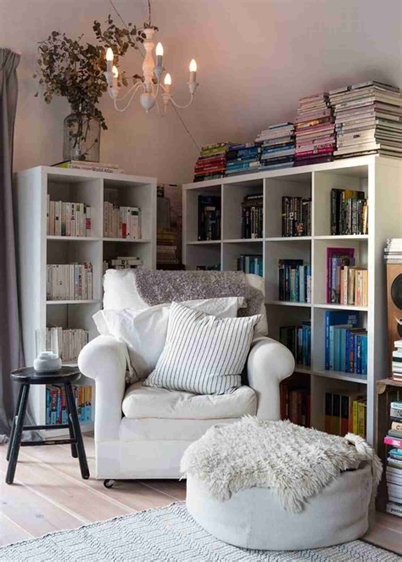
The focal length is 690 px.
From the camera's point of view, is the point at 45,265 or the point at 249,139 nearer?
the point at 45,265

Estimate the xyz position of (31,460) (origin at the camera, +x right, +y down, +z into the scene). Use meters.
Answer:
(-0.88, 0.93, 3.59)

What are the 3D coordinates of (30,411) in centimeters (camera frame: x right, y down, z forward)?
(-99, 76, 402)

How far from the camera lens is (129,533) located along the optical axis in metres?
2.60

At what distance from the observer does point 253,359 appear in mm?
3213

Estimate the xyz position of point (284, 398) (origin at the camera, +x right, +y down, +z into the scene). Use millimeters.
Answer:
(490, 692, 4070)

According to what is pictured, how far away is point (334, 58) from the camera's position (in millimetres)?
3957

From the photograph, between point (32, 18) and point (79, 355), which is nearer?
point (79, 355)

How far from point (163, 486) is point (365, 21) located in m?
2.58

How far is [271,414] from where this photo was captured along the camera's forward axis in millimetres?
3141

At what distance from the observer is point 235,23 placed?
13.8ft

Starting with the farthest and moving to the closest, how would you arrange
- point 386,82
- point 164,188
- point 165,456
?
point 164,188 → point 386,82 → point 165,456

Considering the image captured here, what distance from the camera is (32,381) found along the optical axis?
318 centimetres

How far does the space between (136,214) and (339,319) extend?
4.83 feet

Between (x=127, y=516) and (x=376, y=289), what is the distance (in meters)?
1.62

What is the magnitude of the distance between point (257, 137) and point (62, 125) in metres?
1.25

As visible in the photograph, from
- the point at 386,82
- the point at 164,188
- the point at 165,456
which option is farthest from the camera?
the point at 164,188

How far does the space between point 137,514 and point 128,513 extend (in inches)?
2.0

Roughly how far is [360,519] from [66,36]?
330 centimetres

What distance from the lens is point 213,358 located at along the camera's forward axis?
10.6ft

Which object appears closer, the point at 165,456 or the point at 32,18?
the point at 165,456

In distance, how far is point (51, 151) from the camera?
4.37 m

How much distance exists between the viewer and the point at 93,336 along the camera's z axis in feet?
13.9
